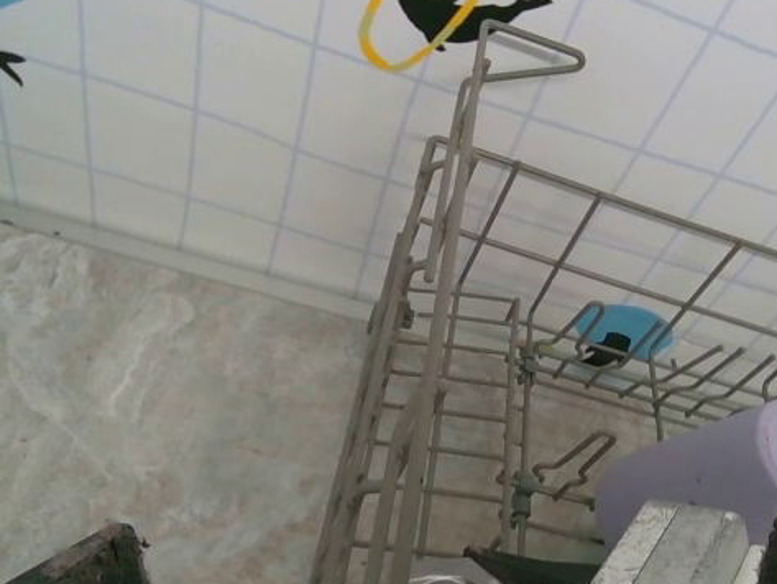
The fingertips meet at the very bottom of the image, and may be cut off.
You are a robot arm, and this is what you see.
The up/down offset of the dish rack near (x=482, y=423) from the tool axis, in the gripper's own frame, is 21 cm down.
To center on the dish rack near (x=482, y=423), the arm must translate right.
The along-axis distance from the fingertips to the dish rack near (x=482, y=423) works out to 33 cm.
